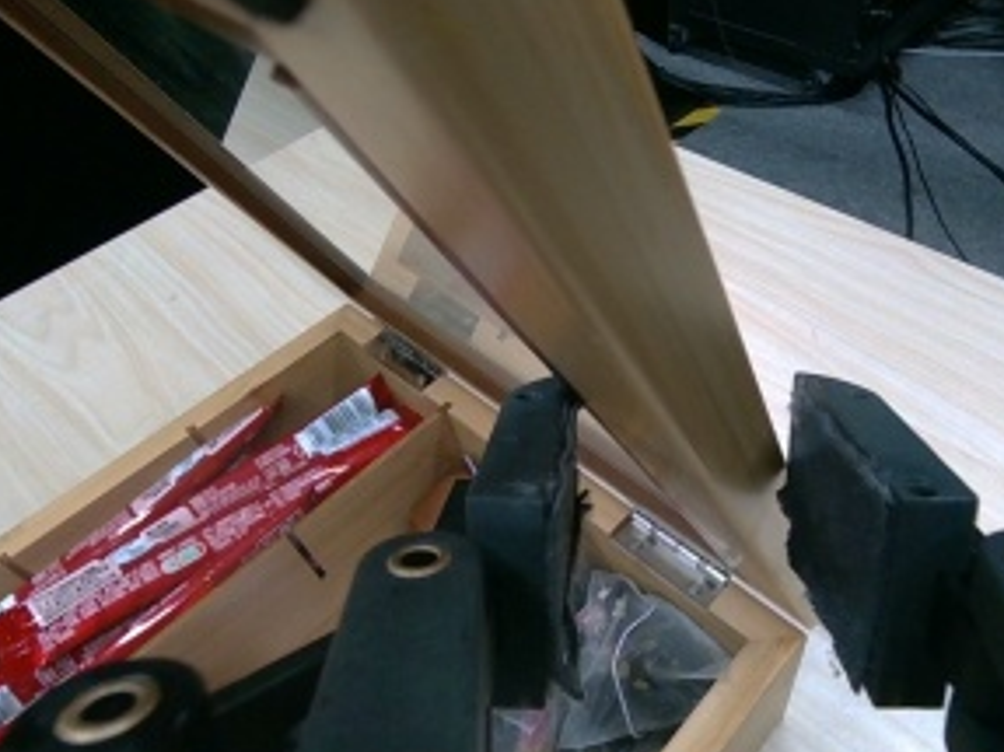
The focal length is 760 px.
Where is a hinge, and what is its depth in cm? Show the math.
Location: (641, 533)
Edges: (623, 522), (719, 592)
Size in pixels = √((719 - 623)² + (592 - 522)²) = 119 px
Actual size ≈ 3.8 cm
Distance = focal length · actual size / size in pixels = 760 · 3.8 / 119 = 24.3 cm
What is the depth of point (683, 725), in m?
0.204
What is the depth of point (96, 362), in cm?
42.1
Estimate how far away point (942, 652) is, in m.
0.074
